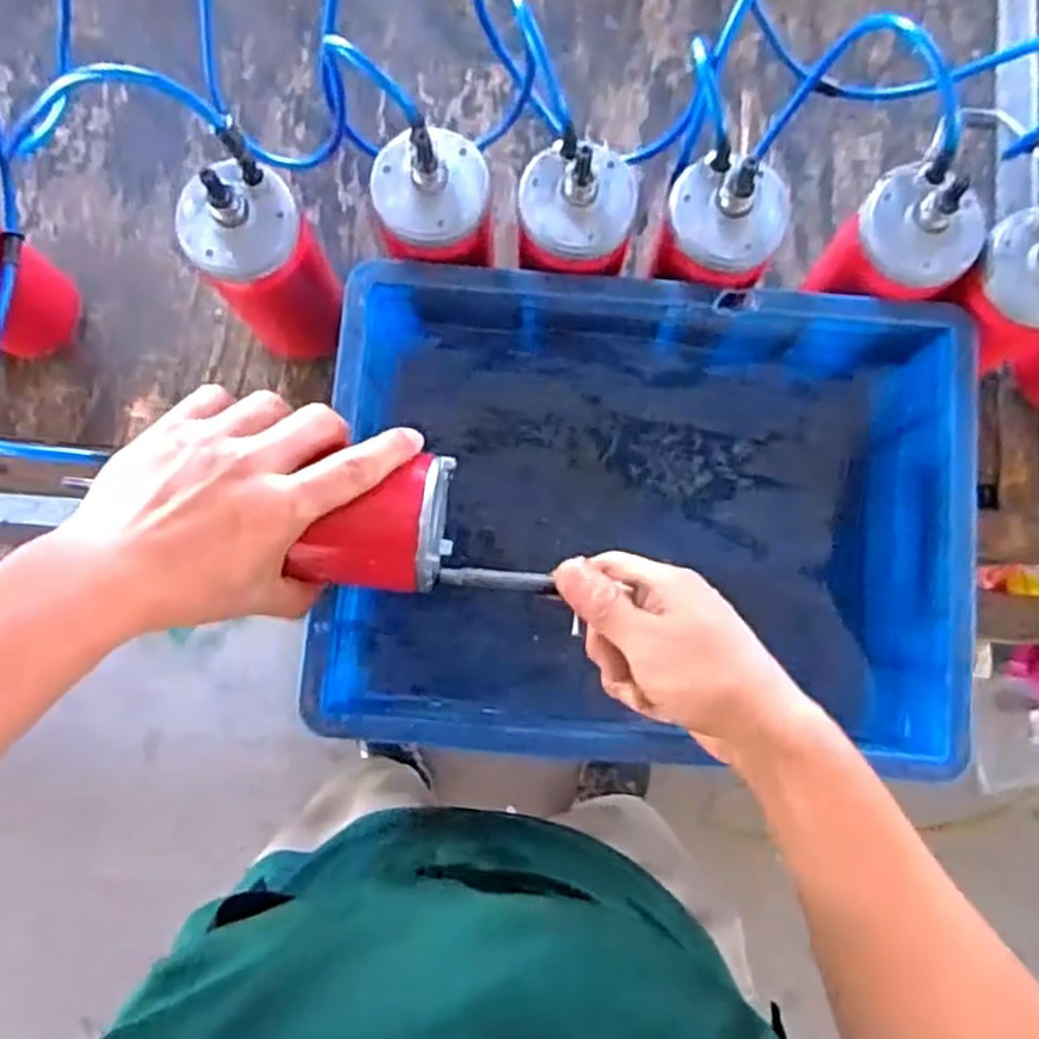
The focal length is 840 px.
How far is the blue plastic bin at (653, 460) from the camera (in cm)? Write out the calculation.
Endpoints: (309, 617), (977, 617)
Real span ≈ 45.3 cm
Span in pixels = 977 − 309 = 668 px
Distance = focal length × real span / span in pixels = 840 × 45.3 / 668 = 57.0 cm
